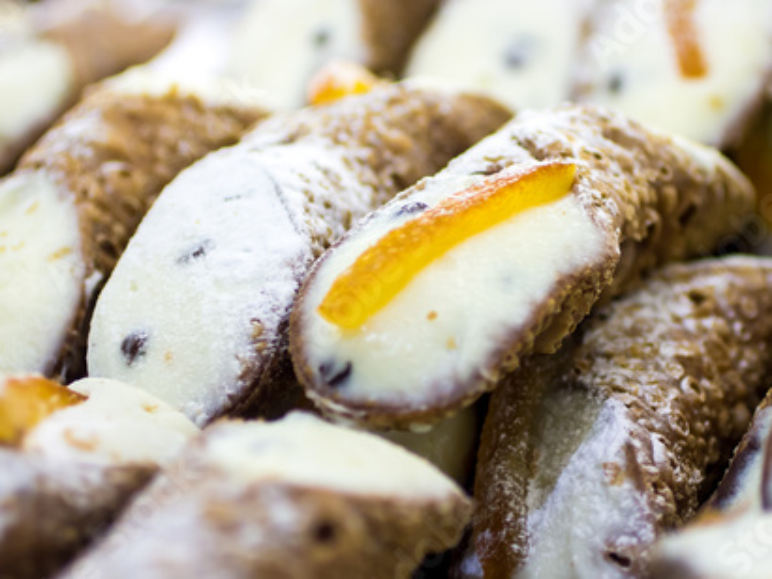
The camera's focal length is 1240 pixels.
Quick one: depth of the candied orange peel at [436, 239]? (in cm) 24.7 cm, roughly.
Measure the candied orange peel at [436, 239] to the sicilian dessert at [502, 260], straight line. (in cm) Roughly 1.4 cm in a straight line.
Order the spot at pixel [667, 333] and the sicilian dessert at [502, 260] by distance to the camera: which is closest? The closer one is the sicilian dessert at [502, 260].
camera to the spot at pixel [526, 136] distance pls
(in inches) The spot at pixel [526, 136] sits about 11.4 in away.
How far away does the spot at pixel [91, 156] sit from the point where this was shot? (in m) Depth: 0.322 m.
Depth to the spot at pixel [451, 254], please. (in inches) I'd say 9.8 in.
